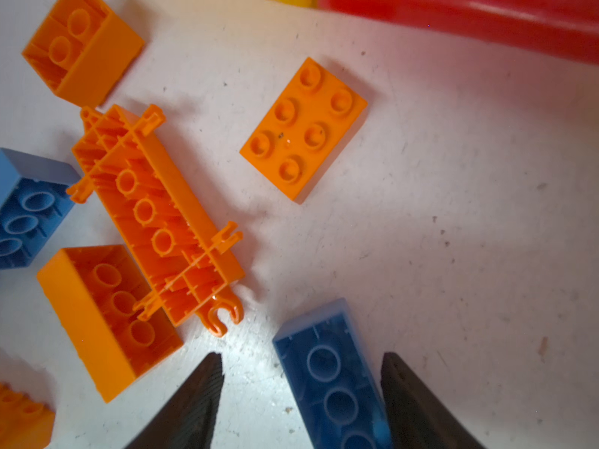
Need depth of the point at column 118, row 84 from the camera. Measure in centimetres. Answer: 14.4 centimetres
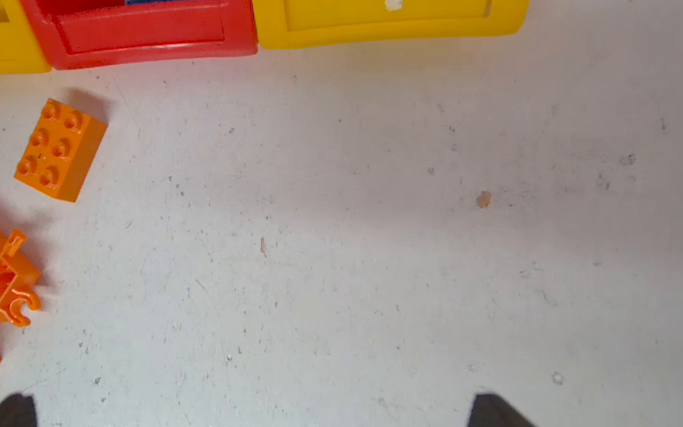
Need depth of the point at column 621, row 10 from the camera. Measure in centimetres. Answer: 24.8 centimetres
